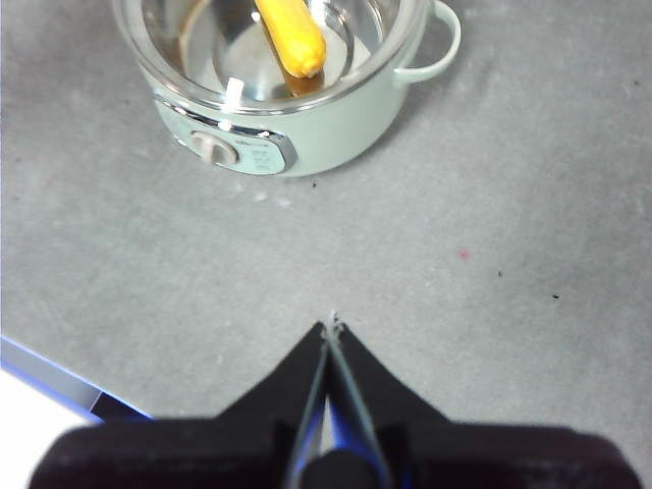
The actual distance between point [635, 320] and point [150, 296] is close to 0.441 meters.
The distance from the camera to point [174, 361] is 0.413 meters.
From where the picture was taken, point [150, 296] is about 0.426 meters away.
